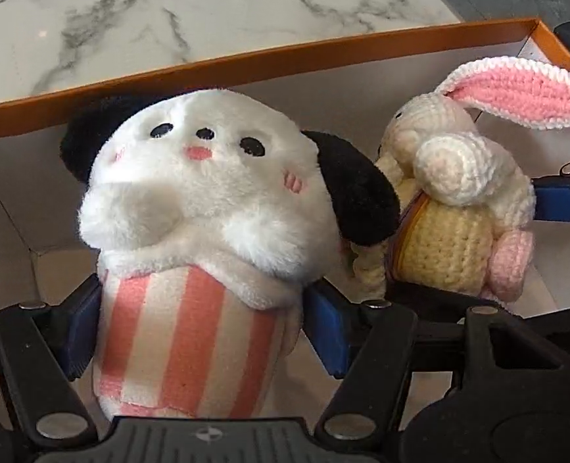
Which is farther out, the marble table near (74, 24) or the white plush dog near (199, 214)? the marble table
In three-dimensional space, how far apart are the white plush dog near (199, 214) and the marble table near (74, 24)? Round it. ~29 centimeters
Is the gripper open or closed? The gripper is open.
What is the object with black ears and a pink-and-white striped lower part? It is a white plush toy dog.
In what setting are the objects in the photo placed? The objects are inside an orange-rimmed box with a marble-patterned surface visible beyond it.
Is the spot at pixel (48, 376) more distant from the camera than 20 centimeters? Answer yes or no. no
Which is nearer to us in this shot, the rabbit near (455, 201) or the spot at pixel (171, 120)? the spot at pixel (171, 120)
